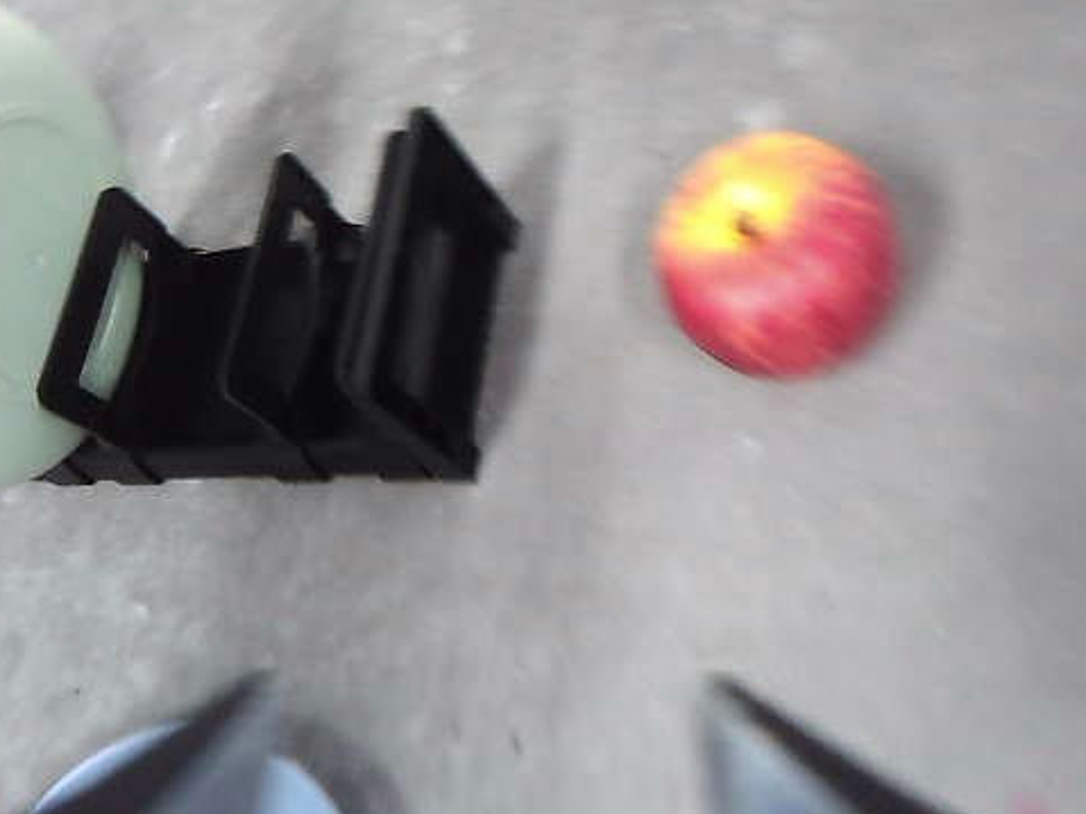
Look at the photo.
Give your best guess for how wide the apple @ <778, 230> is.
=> About 7.1 cm
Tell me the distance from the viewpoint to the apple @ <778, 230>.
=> About 30.2 cm
